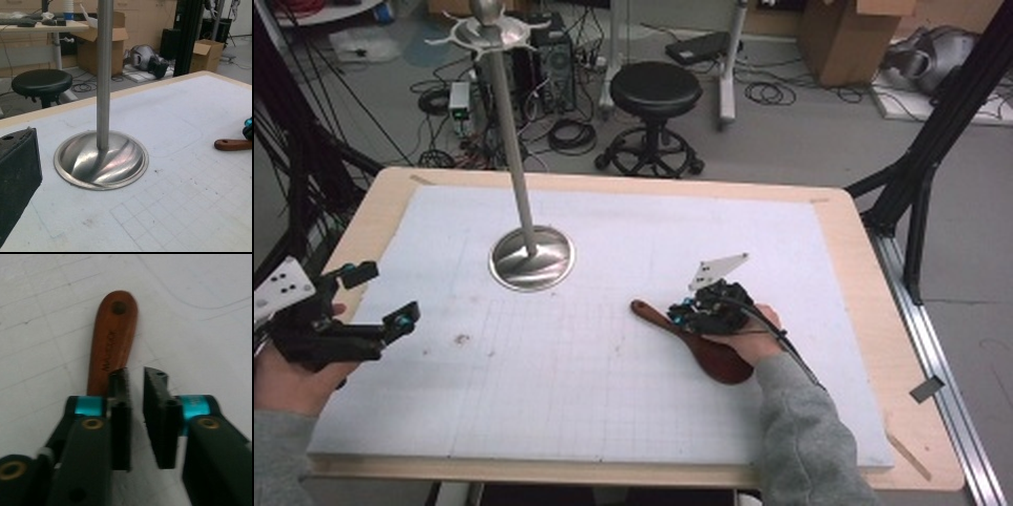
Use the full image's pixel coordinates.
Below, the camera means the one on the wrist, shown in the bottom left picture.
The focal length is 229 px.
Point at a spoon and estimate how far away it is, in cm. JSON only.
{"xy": [110, 337], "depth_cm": 11.7}
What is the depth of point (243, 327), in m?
0.133
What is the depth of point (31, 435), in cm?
11.2
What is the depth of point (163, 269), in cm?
15.7
